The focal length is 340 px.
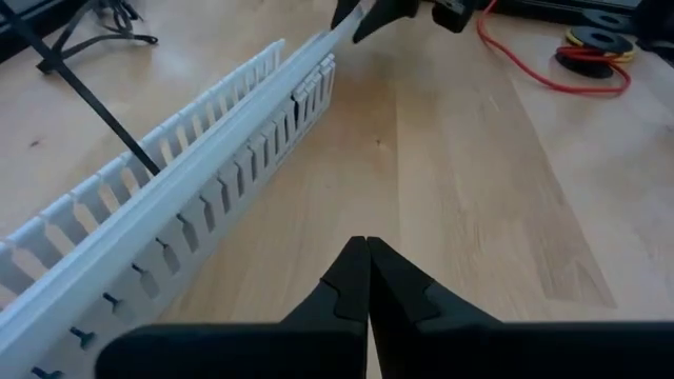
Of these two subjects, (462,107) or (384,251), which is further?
(462,107)

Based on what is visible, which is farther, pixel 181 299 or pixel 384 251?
pixel 181 299

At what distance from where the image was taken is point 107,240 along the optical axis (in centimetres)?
11.9

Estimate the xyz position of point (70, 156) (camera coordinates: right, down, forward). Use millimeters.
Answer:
(-181, -24, 227)

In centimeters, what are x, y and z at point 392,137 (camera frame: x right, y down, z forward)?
(4.3, -4.5, 28.0)

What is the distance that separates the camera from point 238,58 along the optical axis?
0.34m

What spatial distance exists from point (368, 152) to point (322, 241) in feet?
0.30

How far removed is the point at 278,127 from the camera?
221 mm

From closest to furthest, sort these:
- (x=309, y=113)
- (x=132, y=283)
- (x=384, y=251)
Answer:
(x=384, y=251) < (x=132, y=283) < (x=309, y=113)

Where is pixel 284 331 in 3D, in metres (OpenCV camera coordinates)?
(-0.006, 0.014, 0.035)

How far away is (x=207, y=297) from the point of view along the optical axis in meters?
0.17

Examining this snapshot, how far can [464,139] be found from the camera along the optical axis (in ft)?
0.95

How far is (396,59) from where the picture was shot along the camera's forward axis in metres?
0.38

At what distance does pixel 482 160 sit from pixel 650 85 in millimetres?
309

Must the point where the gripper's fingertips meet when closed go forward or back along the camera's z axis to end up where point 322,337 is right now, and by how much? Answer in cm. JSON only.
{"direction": "back", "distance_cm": 7.5}

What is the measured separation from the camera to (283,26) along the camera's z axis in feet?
1.31

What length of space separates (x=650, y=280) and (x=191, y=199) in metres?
0.28

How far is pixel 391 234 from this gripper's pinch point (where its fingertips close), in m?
0.11

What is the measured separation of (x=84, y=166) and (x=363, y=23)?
25.6cm

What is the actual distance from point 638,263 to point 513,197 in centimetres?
8.6

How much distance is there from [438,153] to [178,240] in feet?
0.66

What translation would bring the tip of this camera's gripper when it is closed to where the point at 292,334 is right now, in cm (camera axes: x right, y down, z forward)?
(-1.5, -0.5, -7.5)

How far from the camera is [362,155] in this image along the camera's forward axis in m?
0.26

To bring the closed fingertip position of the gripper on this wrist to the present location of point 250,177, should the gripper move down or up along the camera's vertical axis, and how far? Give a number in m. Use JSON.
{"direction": "up", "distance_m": 0.028}

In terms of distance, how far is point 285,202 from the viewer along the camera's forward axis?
0.725 ft

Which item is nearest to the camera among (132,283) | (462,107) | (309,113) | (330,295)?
(330,295)

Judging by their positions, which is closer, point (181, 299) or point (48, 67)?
point (181, 299)
